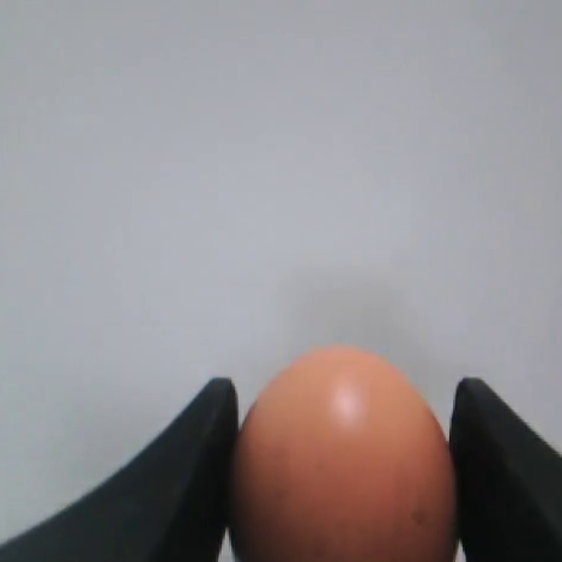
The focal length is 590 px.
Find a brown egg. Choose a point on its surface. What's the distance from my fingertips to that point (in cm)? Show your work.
Where the fingertips would meet: pixel (347, 420), depth ~ 12.0 cm
Brown egg: pixel (343, 484), depth ~ 9.4 cm
Ahead = object depth - fingertip depth = 9.4 - 12.0 = -2.6 cm
Right of the fingertips ~ -0.1 cm
Down from the fingertips ~ 0.3 cm
Straight-line distance = sqrt(ahead**2 + right**2 + down**2) = sqrt((-2.6)**2 + (-0.1)**2 + 0.3**2) = 2.6 cm
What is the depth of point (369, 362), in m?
0.110
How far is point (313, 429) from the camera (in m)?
0.099
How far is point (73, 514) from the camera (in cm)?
7.0
